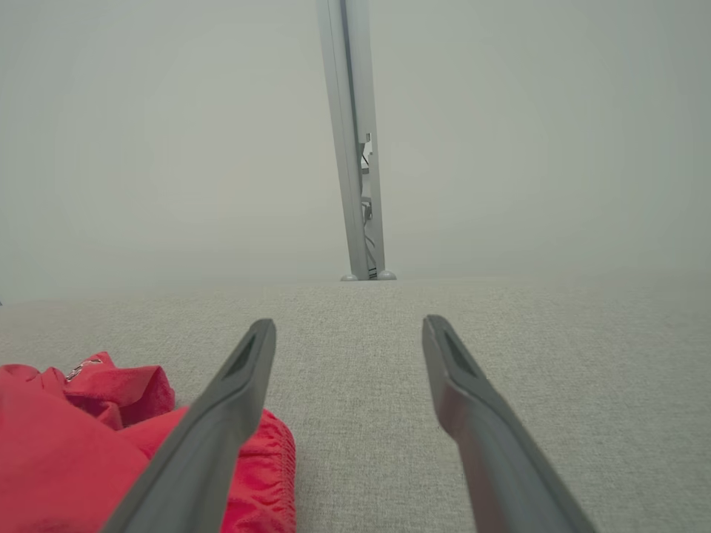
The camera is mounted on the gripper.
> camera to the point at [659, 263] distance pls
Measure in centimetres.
66.3 centimeters.
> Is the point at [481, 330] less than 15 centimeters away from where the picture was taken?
No.
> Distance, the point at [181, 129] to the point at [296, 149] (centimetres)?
21.3 centimeters.
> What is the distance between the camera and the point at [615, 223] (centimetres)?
64.7 centimeters.
